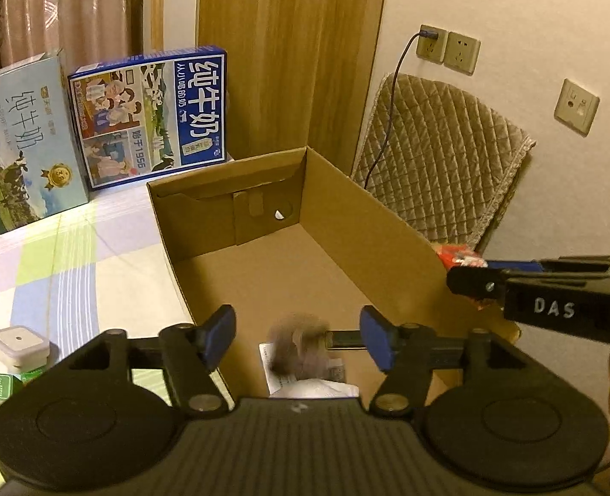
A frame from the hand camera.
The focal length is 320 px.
[INFO] the spot at (138, 275) z distance from camera: 37.8 cm
[INFO] the spot at (566, 141) depth estimate: 45.0 cm
[INFO] the spot at (125, 24) camera depth: 89.4 cm
